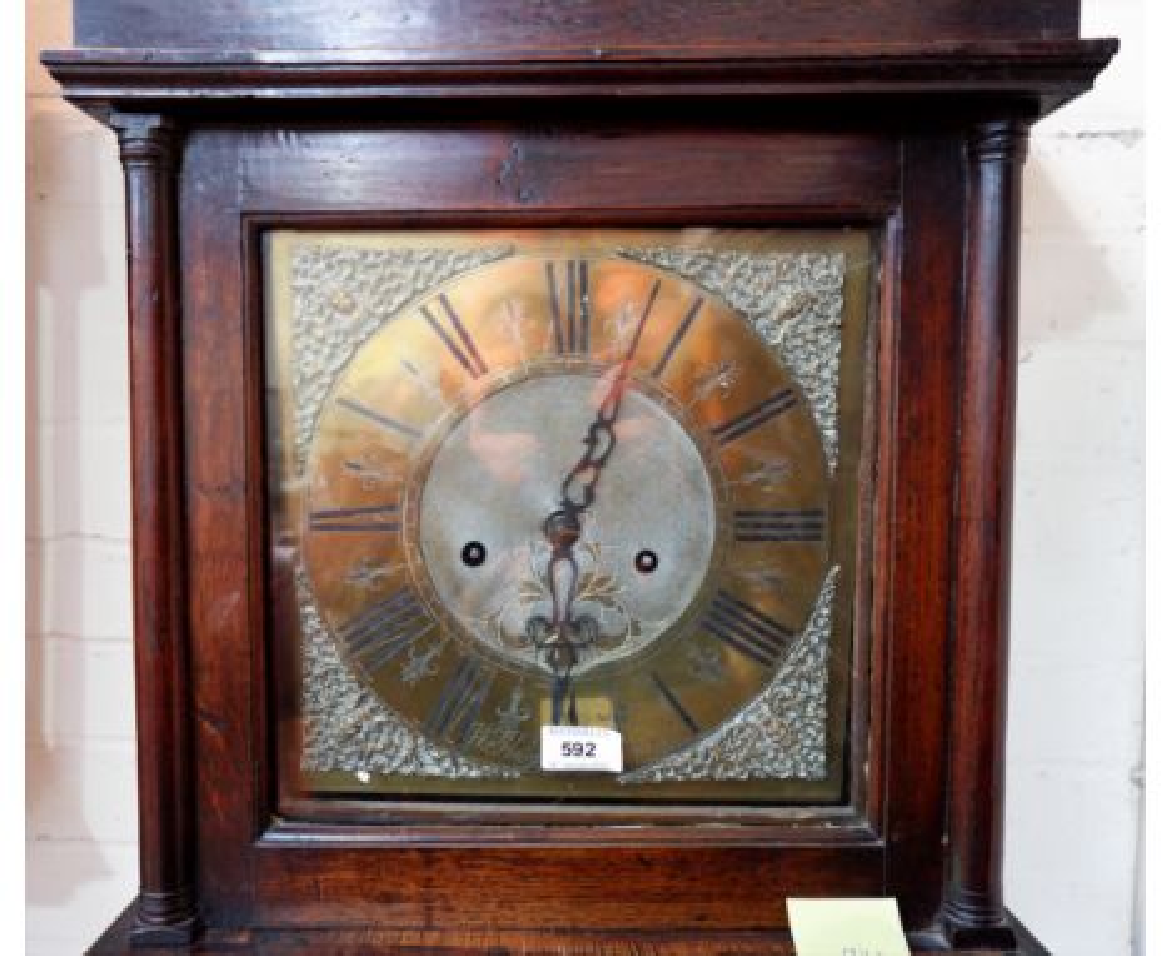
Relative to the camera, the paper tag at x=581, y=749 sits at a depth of 72.7 centimeters.
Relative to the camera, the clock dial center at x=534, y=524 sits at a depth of 72.0 centimeters.
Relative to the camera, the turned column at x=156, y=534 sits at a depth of 69.9 centimeters.
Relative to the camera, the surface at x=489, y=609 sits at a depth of 72.5 centimeters.
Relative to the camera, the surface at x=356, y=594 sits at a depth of 72.6 centimeters.
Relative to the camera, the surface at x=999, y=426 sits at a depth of 69.4 centimeters.
